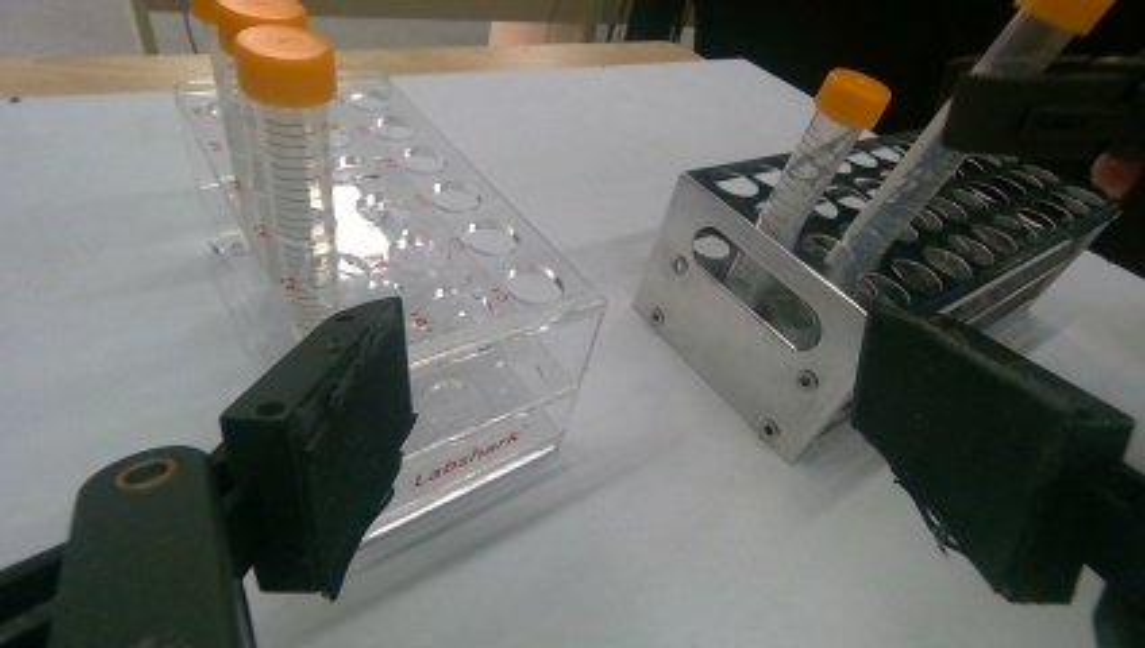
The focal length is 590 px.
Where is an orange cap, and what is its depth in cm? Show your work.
Pixel: (284, 58)
Opposite edges: (236, 66), (333, 66)
Apparent size = 333 - 236 = 97 px
Actual size ≈ 2.0 cm
Depth = focal length · actual size / apparent size = 590 · 2.0 / 97 = 12.2 cm
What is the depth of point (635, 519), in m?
0.200
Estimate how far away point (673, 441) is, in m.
0.228
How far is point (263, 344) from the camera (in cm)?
22.1
